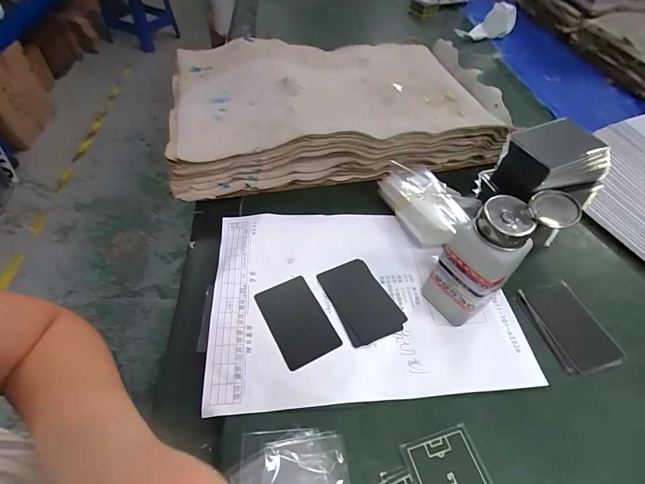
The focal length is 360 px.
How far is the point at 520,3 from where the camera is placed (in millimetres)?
959

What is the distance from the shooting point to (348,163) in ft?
1.471

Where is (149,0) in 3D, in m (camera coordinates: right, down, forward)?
(-1.084, -1.513, 2.228)

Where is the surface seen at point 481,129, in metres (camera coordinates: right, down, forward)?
(0.206, -0.145, 0.455)

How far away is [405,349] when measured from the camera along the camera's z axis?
33.1 centimetres

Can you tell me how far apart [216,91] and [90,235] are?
3.767 ft

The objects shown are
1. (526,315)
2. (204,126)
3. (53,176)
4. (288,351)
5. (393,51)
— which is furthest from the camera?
(53,176)

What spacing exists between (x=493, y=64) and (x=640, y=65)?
0.267 metres

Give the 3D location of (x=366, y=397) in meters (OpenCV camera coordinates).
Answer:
(0.037, 0.130, 0.300)

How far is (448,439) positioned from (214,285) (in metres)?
0.248

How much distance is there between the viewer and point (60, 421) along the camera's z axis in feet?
0.763

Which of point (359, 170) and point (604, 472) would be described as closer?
point (604, 472)

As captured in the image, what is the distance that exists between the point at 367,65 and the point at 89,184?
1.520 m

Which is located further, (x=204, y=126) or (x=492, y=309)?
(x=204, y=126)

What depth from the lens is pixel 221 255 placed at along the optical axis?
1.262 feet

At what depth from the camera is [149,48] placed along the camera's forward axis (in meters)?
2.164

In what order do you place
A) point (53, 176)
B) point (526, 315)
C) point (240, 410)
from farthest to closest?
point (53, 176) > point (526, 315) > point (240, 410)

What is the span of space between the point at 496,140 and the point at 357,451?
1.366 ft

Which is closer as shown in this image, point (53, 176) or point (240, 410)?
point (240, 410)

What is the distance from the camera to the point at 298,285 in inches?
14.38

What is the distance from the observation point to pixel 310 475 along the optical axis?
252mm

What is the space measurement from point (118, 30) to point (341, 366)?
2.651 meters

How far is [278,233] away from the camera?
0.406 m
